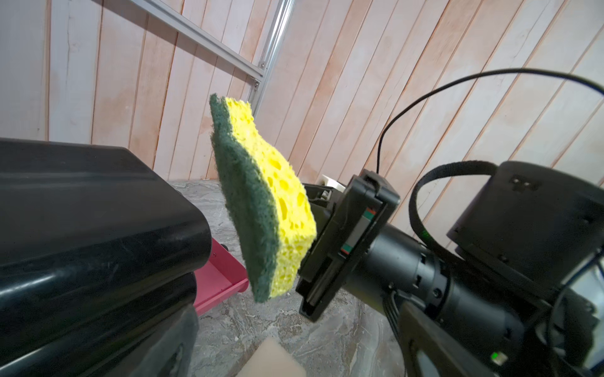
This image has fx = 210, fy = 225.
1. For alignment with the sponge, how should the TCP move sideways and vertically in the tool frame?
Left 1.4 cm and up 5.0 cm
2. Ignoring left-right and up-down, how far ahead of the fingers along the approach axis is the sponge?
1.5 cm
